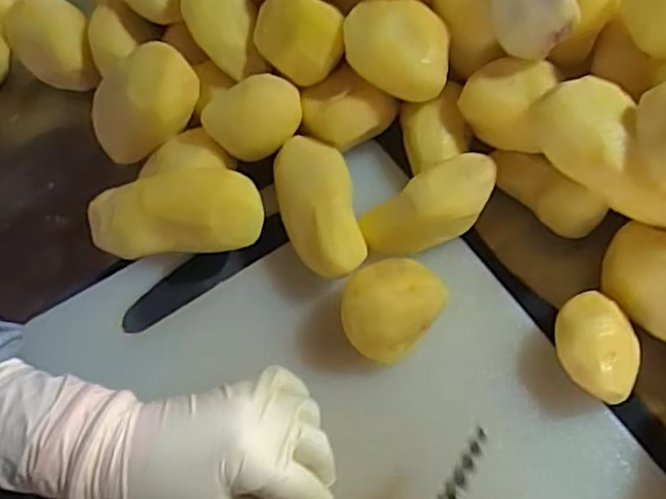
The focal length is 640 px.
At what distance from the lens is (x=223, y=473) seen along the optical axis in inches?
11.91

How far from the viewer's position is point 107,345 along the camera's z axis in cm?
40.5

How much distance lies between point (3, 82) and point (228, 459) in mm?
376

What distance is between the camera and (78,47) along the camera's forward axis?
49.4 centimetres

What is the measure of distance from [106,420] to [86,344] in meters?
0.101

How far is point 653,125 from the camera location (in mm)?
350

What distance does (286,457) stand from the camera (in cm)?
31.8

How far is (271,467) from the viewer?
1.024ft

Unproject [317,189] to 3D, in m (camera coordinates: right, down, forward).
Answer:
(-0.010, -0.038, 0.407)

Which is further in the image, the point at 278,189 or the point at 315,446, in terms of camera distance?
the point at 278,189

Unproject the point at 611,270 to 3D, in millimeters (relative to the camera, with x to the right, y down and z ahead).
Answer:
(173, 13, 388)

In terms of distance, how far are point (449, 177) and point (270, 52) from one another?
0.148 meters

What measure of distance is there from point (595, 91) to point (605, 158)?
44 millimetres

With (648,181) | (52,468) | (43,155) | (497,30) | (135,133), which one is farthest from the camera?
(43,155)

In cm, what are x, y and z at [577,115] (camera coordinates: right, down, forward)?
(14.2, -7.8, 36.6)

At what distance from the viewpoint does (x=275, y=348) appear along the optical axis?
1.345ft

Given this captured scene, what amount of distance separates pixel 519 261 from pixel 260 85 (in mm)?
218

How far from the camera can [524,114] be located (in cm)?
40.2

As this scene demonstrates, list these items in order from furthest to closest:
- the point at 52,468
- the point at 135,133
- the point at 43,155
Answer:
1. the point at 43,155
2. the point at 135,133
3. the point at 52,468

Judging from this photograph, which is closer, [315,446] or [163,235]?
[315,446]

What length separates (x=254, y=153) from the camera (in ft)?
1.455

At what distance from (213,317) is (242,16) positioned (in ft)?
0.675
